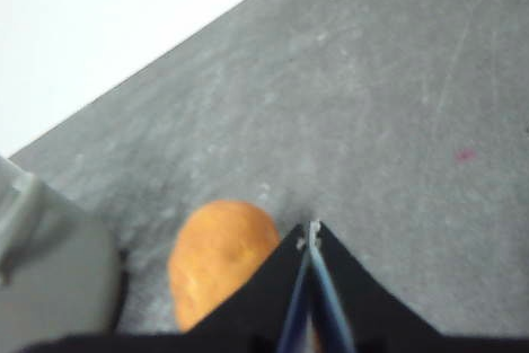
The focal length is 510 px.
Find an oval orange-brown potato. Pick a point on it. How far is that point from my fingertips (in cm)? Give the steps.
Where the fingertips would meet: at (309, 236), depth ~ 13.4 cm
Oval orange-brown potato: at (227, 238), depth ~ 28.0 cm
Forward = object depth - fingertip depth = 28.0 - 13.4 = 14.6 cm
Right of the fingertips ~ -4.6 cm
Down from the fingertips ~ 3.0 cm
Total distance = sqrt(forward**2 + right**2 + down**2) = sqrt(14.6**2 + (-4.6)**2 + 3.0**2) = 15.6 cm
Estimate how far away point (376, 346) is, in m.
0.068
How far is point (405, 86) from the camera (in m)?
0.375
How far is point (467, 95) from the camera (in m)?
0.328
